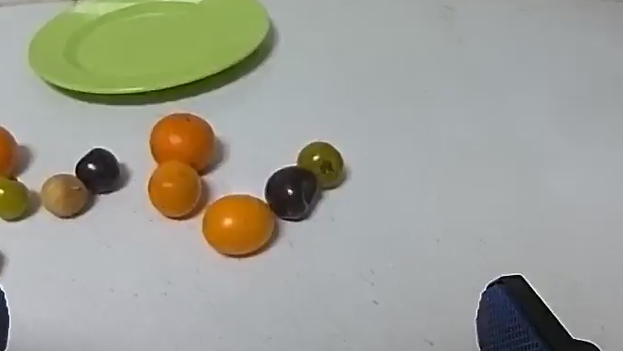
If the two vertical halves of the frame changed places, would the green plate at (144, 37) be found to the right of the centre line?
yes
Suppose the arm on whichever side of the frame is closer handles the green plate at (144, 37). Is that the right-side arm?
no
